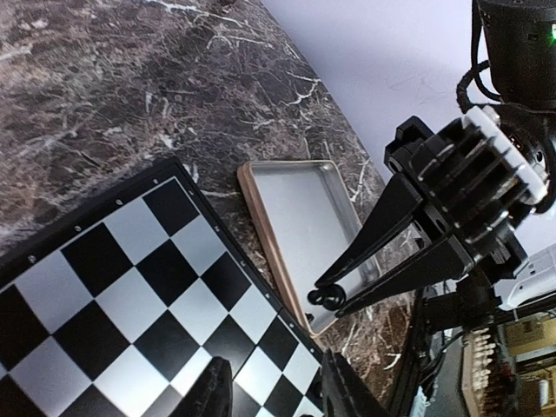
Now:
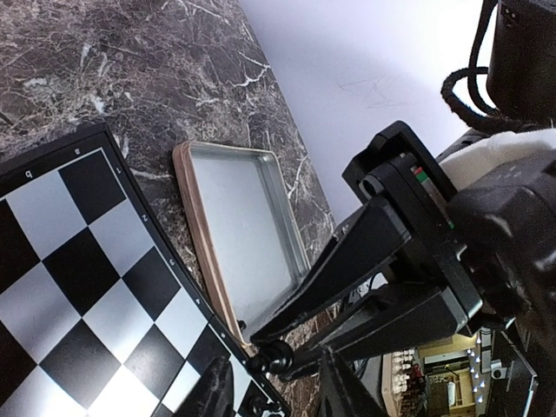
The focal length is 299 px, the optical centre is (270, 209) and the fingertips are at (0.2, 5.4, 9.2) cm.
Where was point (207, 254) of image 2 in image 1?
[274, 256]
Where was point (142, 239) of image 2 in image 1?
[216, 246]
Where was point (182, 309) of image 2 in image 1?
[254, 302]
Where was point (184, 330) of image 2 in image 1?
[255, 320]
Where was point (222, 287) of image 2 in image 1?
[290, 284]
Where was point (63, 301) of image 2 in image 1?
[152, 296]
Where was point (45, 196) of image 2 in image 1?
[134, 217]
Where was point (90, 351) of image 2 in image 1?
[175, 335]
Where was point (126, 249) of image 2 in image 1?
[203, 255]
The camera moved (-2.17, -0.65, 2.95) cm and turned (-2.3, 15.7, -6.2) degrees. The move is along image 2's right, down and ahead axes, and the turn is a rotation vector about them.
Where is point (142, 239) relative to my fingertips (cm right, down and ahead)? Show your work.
Match in image 1: (216, 246)
Lens distortion: too large to triangulate
Depth by eye ≈ 15.8 cm
Right of the camera ≈ -7.3 cm
Down from the camera ≈ 1.7 cm
Offset = (right, down, depth) − fingertips = (-7.3, 1.7, 15.8) − (0.2, 5.4, 9.2) = (-7.5, -3.7, 6.6) cm
Is that point where the fingertips would close? no
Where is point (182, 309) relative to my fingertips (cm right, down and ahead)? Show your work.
Match in image 1: (254, 302)
Lens distortion: too large to triangulate
Depth by eye ≈ 16.9 cm
Right of the camera ≈ -5.3 cm
Down from the camera ≈ 6.1 cm
Offset = (right, down, depth) − fingertips = (-5.3, 6.1, 16.9) − (0.2, 5.4, 9.2) = (-5.5, 0.7, 7.7) cm
Is that point where the fingertips would close? no
